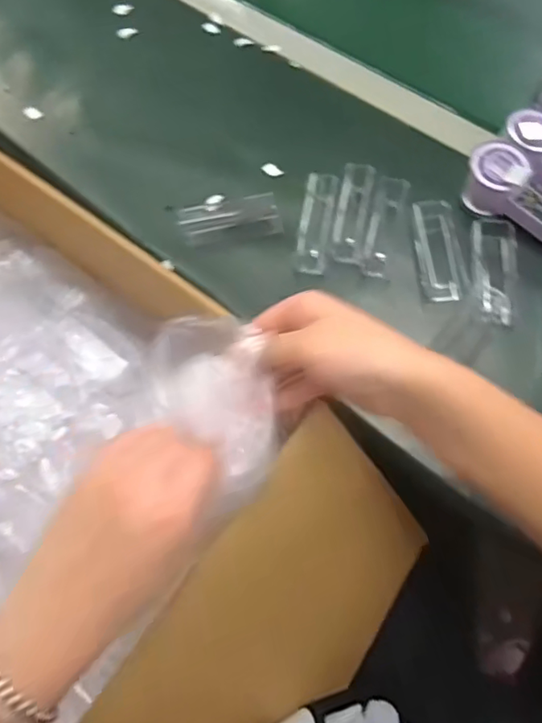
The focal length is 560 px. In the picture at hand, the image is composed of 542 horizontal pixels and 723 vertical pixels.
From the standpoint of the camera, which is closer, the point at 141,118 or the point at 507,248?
the point at 507,248

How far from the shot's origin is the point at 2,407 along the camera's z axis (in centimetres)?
58.8

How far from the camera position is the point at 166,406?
37.3cm

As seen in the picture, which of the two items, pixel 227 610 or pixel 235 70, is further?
pixel 235 70

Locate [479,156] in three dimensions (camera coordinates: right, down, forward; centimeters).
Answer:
(20.3, -20.0, 49.3)

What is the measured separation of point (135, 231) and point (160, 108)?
0.552 feet

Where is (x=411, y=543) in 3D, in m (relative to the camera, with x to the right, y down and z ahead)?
(0.125, 0.149, 0.513)

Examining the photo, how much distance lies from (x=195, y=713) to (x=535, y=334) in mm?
374

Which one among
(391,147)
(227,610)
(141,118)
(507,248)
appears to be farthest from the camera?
(141,118)

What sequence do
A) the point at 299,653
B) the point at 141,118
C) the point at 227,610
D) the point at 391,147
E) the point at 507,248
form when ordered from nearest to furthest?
the point at 227,610 < the point at 299,653 < the point at 507,248 < the point at 391,147 < the point at 141,118

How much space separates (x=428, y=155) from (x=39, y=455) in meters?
0.487

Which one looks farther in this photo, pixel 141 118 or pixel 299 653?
pixel 141 118

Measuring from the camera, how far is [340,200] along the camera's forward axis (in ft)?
1.736

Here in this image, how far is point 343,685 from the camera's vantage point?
0.479 m

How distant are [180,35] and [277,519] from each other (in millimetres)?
604

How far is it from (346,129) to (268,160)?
9.5 cm

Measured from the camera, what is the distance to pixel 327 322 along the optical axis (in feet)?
1.131

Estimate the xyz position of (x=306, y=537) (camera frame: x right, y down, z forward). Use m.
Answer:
(0.030, 0.120, 0.439)

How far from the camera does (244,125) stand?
604mm

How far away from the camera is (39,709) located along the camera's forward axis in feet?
0.999

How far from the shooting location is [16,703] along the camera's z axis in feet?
0.983

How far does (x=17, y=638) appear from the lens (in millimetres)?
310

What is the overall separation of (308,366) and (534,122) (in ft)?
1.197
